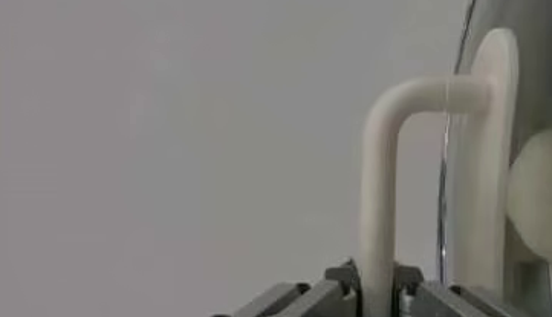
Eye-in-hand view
- Check: point (136,71) nearer than 1200 millimeters to camera? (Y/N)
- Y
- How far from the camera would you say point (421,259) is? Use a full sentence.
- Point (421,259) appears at a camera distance of 527 millimeters.
- i need the depth for point (12,247)
Use a full sentence.
- From the viewpoint of this photo, point (12,247) is 563 millimeters away.
- What's the depth to point (445,22)? Use a full sentence.
- Along the camera's viewing axis, point (445,22) is 461 millimeters out.
- What's the camera's distance to point (236,170)? Use a full sentence.
- Along the camera's viewing axis, point (236,170) is 528 millimeters out.
- Let me know the depth of point (300,172). Use a full sentence.
- Point (300,172) is at a depth of 522 millimeters.
- How far off is point (5,133) from whoever took this picture? Use a full sentence.
- Point (5,133) appears at a camera distance of 542 millimeters.
